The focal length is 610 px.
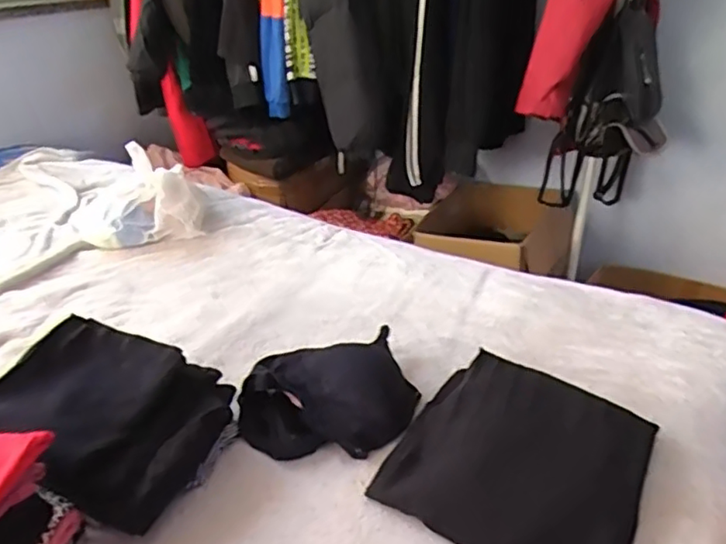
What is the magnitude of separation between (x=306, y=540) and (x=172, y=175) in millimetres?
771

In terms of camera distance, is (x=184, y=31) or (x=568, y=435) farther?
(x=184, y=31)

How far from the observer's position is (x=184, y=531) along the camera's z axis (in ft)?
2.06

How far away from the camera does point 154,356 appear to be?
0.69 meters

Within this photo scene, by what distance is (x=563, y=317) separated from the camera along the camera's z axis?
90.7 centimetres

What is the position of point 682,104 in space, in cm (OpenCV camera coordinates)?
(75.2, -39.7, 145.7)

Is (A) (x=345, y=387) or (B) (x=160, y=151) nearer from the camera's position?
(A) (x=345, y=387)

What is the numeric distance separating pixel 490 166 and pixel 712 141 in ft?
1.71

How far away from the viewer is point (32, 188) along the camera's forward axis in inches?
51.18

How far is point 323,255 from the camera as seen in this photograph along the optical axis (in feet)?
3.58

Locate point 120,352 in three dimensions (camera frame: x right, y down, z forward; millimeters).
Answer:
(-279, 93, 697)

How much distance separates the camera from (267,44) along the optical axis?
4.520ft

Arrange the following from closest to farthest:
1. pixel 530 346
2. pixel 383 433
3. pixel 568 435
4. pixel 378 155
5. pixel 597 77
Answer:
pixel 568 435 < pixel 383 433 < pixel 530 346 < pixel 597 77 < pixel 378 155

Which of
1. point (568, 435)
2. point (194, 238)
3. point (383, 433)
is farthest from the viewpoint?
point (194, 238)

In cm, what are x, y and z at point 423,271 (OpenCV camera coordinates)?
(10.2, -0.1, 103.2)

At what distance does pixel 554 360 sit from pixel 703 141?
0.95 m

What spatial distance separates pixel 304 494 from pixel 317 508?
0.03 metres

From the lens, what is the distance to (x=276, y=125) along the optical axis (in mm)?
1501

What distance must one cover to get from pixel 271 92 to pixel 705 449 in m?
1.10

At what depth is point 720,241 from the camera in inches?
60.15

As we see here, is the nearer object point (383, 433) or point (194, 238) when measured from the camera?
point (383, 433)

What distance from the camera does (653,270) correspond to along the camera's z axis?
1613mm

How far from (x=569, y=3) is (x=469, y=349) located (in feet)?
2.22
